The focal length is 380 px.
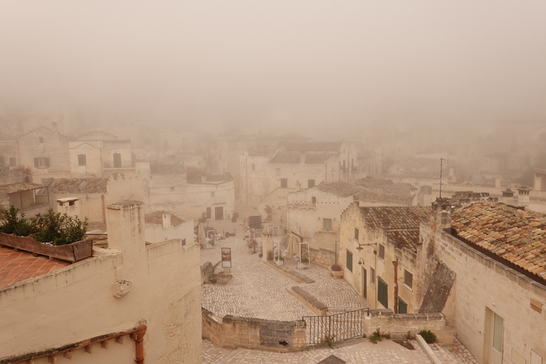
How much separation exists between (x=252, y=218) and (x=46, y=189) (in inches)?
719

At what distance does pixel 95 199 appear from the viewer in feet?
92.2

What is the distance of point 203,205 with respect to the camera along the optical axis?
44.4 m

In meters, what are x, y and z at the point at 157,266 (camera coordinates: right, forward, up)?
(-2.99, 9.81, -2.19)

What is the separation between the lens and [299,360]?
11.4 m

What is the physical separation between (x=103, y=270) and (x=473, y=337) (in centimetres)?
1041

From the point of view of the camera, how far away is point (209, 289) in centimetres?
2134

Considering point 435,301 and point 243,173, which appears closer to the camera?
point 435,301

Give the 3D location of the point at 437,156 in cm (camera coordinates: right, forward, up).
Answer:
(2800, 6469, 431)

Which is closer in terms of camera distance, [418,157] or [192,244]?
[192,244]

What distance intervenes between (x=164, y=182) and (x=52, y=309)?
35.8m

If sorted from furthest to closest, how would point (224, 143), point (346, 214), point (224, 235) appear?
point (224, 143) → point (224, 235) → point (346, 214)

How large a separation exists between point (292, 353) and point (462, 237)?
21.9ft

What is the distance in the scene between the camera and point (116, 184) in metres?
30.4

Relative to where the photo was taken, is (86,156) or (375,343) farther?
(86,156)

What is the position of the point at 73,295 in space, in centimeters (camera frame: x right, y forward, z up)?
(-397, 754, -225)

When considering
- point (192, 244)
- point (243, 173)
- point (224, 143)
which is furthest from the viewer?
point (224, 143)

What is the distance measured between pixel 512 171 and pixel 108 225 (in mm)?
64574

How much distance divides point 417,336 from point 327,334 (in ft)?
11.1

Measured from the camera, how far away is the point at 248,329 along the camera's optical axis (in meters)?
12.6

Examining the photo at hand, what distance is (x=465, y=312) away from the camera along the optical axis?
1170 centimetres

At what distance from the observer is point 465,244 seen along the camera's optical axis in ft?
38.5

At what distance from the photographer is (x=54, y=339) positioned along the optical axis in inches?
283
